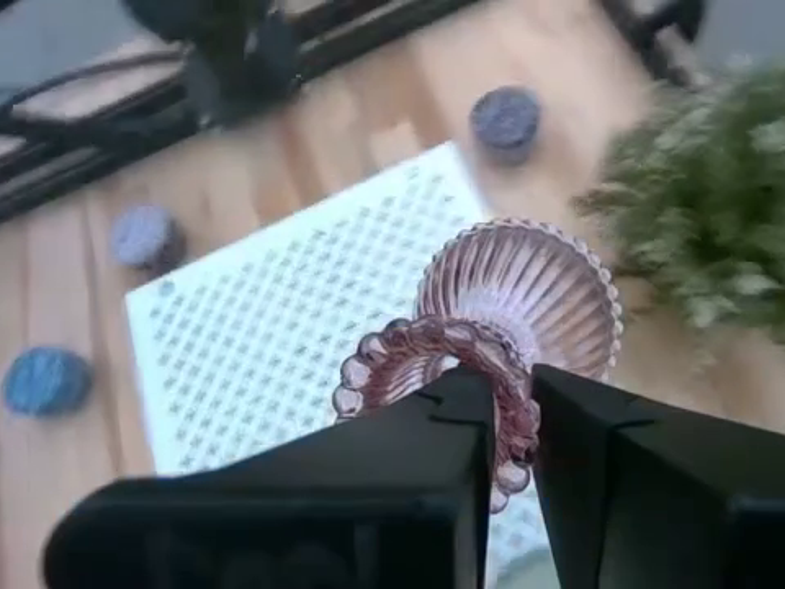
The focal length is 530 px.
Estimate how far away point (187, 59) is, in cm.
52.4
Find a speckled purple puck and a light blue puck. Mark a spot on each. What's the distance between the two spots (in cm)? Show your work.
Speckled purple puck: at (507, 112), depth ≈ 47.2 cm
Light blue puck: at (49, 373), depth ≈ 46.9 cm
Difference across the image ≈ 47.1 cm
Depth difference = 47.2 − 46.9 = 0.3 cm
Straight-line distance = √(difference across the image² + depth difference²) = √(47.1² + 0.3²) = 47.1 cm
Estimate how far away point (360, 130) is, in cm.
54.2
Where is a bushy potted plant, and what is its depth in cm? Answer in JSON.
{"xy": [782, 198], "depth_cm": 24.4}
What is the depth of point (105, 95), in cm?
62.5
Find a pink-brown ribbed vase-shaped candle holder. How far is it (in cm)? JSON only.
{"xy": [517, 310], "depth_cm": 13.4}
